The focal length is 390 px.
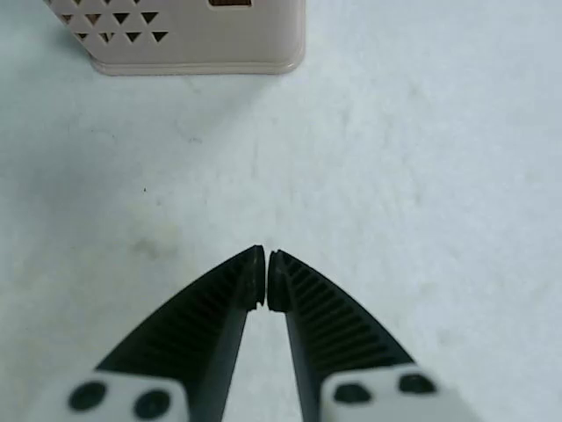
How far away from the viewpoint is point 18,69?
0.27 m

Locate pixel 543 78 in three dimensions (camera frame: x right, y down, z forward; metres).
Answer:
(0.159, -0.083, 0.248)

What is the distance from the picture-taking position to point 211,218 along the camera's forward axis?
23.6 centimetres

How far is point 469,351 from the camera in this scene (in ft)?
0.68

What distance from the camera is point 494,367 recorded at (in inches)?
8.10

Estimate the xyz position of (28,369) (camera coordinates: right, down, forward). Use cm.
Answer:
(-14.3, 8.7, 21.7)

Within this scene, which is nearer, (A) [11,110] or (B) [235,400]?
(B) [235,400]

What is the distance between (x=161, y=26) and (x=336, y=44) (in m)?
0.11

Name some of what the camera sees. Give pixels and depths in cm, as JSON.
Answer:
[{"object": "basket", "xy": [176, 35], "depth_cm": 22.7}]

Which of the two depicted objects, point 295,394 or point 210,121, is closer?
point 295,394

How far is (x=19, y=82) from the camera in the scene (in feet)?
0.89

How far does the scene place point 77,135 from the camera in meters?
0.26

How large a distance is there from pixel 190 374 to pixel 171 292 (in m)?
0.15

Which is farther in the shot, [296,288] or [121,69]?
[121,69]

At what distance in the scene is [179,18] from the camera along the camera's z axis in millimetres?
214

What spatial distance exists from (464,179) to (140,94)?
0.692 feet

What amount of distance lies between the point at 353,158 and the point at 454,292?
3.73 inches

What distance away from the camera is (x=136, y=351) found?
3.44 inches
